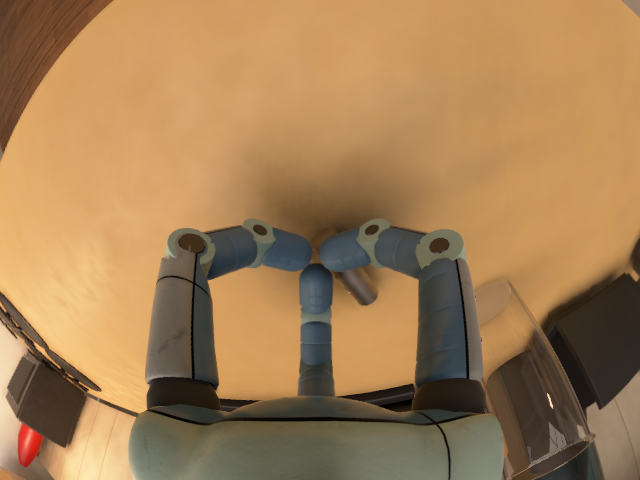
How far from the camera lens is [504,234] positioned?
14.1cm

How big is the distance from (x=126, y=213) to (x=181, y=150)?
6.7 cm

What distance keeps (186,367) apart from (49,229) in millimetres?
252

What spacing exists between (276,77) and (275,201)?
6.4cm

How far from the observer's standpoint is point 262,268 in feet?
0.504

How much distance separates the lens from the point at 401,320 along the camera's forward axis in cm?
18.8

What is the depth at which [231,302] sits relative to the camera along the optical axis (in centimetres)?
17.3

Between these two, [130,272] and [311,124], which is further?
[130,272]

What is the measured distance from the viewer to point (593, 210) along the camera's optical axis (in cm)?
12.6

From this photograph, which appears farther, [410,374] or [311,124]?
[410,374]

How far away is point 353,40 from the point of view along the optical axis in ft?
0.269

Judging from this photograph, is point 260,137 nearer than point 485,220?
Yes

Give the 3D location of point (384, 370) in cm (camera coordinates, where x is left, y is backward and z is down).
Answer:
(-7.3, -24.3, 14.8)

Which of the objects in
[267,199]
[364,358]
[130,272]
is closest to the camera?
[267,199]

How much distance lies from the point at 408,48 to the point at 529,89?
80 millimetres

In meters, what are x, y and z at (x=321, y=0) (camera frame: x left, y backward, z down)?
(-0.001, -0.070, -0.105)

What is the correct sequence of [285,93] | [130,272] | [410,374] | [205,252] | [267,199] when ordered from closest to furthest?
1. [205,252]
2. [285,93]
3. [267,199]
4. [130,272]
5. [410,374]

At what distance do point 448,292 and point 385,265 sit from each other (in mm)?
38

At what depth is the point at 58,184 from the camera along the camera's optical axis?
10.9 centimetres

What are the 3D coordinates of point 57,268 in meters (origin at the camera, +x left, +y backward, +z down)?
(0.299, -0.160, 0.032)

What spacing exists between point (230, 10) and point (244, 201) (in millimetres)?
101

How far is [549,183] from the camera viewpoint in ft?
0.381

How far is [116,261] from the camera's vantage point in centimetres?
15.1
